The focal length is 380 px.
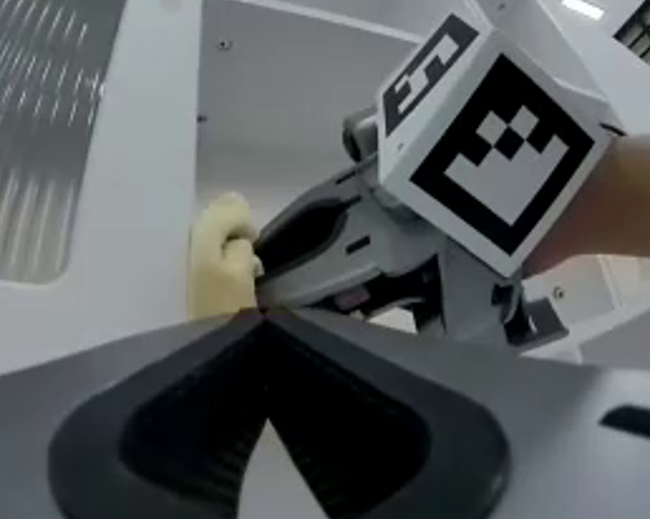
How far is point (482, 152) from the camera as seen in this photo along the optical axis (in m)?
0.119

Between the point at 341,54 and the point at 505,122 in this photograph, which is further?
the point at 341,54

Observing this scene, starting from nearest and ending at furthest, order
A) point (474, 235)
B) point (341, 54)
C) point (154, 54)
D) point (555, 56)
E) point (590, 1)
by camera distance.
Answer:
1. point (474, 235)
2. point (154, 54)
3. point (341, 54)
4. point (555, 56)
5. point (590, 1)

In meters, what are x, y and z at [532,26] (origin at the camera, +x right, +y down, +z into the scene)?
(0.454, -0.437, 0.652)

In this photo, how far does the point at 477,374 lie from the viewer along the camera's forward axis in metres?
0.084

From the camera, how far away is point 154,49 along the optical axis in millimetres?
207

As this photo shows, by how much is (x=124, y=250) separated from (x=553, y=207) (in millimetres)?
181

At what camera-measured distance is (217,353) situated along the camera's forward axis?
0.310ft

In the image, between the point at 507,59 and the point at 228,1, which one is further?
the point at 228,1

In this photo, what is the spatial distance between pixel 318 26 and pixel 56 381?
0.356m

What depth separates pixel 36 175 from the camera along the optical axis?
0.162m

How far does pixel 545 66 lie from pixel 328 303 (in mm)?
744

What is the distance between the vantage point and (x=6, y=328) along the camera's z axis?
13.9cm

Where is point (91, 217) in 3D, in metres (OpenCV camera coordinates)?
(-0.113, -0.014, 0.167)

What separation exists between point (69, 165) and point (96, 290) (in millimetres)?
71

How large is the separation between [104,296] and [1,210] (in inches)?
2.76

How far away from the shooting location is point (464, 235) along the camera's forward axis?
0.132 meters

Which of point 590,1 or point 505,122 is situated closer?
point 505,122

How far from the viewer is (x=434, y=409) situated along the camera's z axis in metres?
0.074

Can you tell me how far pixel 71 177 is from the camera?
0.557 feet

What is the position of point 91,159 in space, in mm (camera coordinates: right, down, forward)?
(-122, -45, 172)

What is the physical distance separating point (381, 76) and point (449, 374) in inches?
15.78

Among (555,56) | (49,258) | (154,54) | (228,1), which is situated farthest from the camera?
(555,56)
